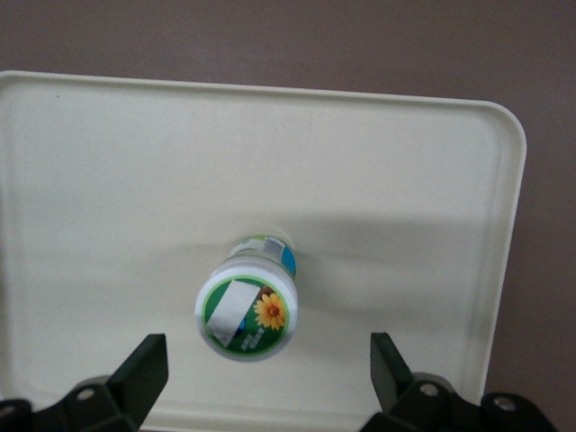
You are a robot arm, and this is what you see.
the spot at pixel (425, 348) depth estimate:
0.272 metres.
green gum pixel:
(247, 308)
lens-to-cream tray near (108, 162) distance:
0.253 metres.
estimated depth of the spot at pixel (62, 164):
0.254 metres.
